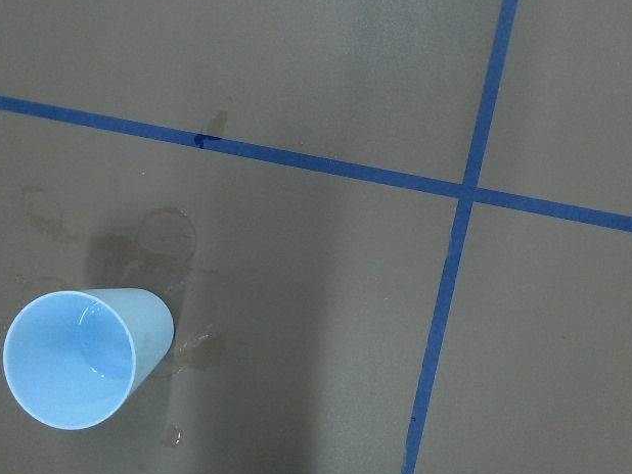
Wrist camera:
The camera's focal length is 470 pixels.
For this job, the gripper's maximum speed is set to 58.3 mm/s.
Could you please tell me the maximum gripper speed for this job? The maximum gripper speed is 58.3 mm/s.
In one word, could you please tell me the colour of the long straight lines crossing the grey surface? Blue
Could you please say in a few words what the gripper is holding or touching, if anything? Nothing visible; no gripper in view
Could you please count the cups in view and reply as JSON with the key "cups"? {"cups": 1}
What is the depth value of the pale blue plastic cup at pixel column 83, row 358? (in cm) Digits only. 31.8
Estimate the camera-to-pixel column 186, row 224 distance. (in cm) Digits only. 33.3
